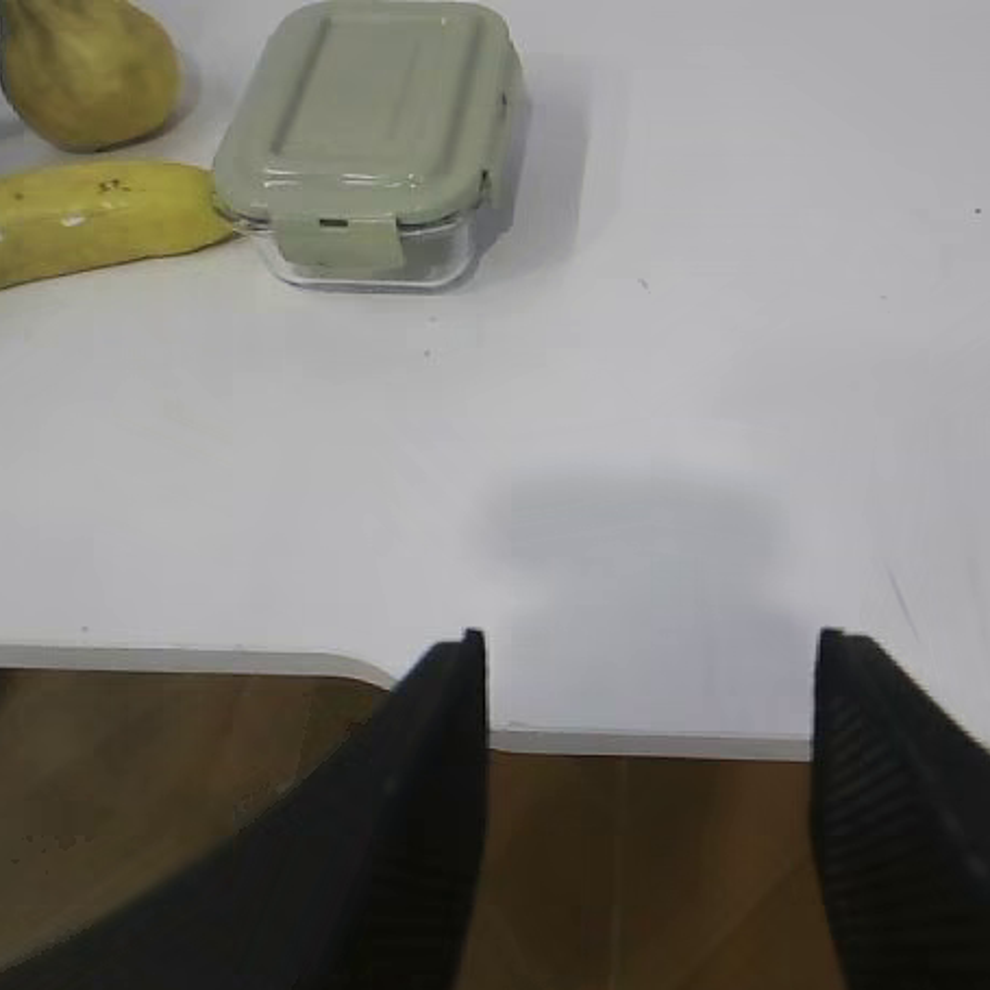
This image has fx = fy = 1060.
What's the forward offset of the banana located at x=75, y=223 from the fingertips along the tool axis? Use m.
Estimated 0.336 metres.
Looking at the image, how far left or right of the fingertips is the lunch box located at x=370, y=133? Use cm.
9.4 centimetres left.
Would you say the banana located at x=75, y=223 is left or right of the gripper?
I'm going with left.
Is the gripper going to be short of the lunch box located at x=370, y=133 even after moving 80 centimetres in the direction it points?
no
